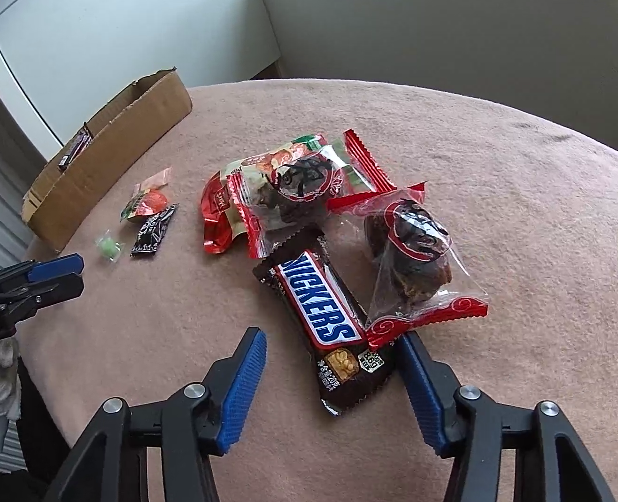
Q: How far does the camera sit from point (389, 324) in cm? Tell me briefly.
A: Estimated at 10.8 centimeters.
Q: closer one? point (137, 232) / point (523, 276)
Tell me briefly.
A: Should be point (523, 276).
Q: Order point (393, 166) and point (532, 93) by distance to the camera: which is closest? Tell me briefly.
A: Looks like point (393, 166).
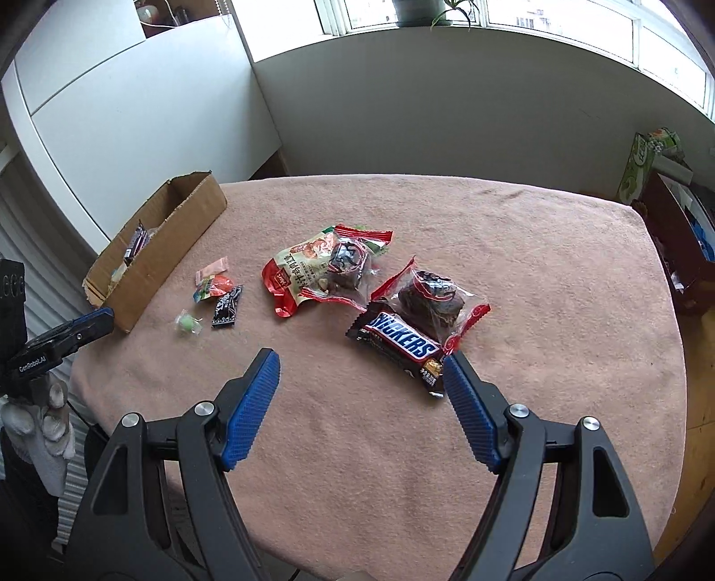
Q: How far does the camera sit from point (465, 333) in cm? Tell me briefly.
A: Estimated at 19.5 centimeters.
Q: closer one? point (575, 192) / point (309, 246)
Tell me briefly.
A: Should be point (309, 246).
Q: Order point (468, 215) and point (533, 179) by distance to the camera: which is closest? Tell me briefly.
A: Looks like point (468, 215).
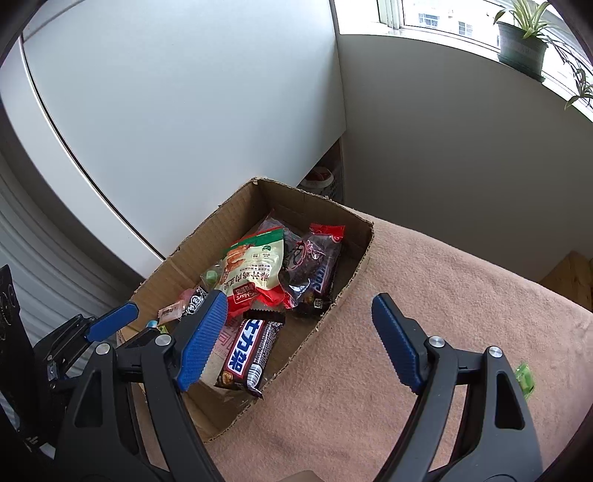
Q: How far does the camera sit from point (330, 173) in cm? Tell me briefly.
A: Estimated at 71.6 centimeters.
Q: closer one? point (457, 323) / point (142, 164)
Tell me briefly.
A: Should be point (457, 323).
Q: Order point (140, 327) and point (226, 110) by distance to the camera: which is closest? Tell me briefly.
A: Looks like point (140, 327).
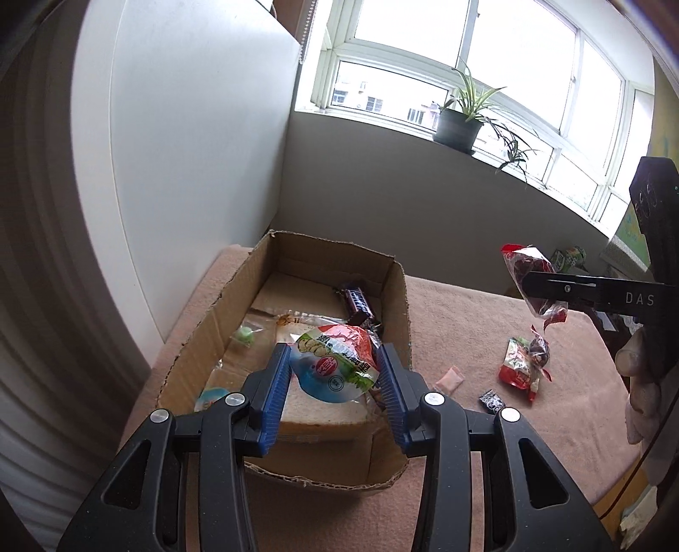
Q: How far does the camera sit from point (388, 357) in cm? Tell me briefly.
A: Estimated at 10.1 centimeters.
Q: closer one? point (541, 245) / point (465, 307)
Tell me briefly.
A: Should be point (465, 307).
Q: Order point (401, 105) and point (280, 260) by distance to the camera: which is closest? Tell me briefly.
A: Looks like point (280, 260).
